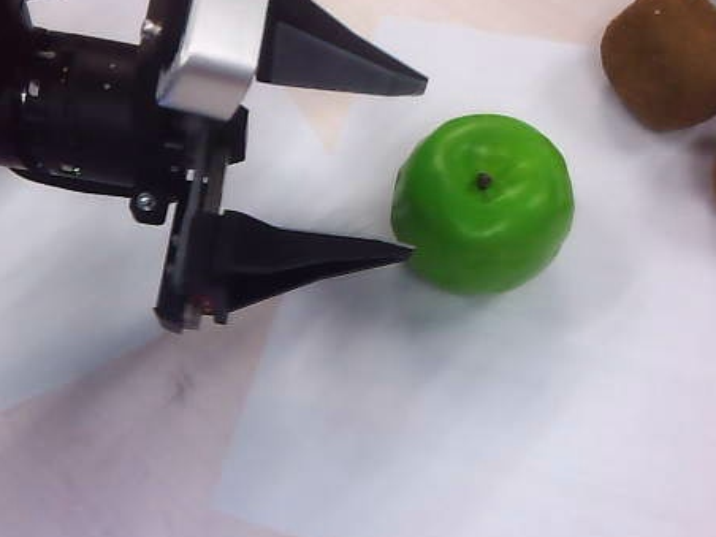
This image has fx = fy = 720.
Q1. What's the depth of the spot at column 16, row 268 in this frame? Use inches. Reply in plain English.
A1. 15.0 inches.

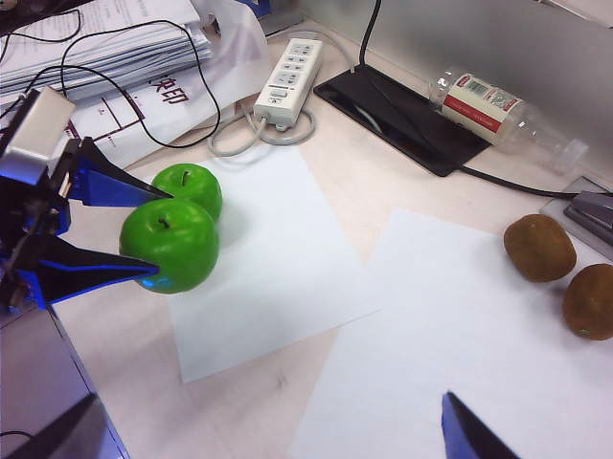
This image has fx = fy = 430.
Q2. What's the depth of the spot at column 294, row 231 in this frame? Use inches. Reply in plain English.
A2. 20.3 inches.

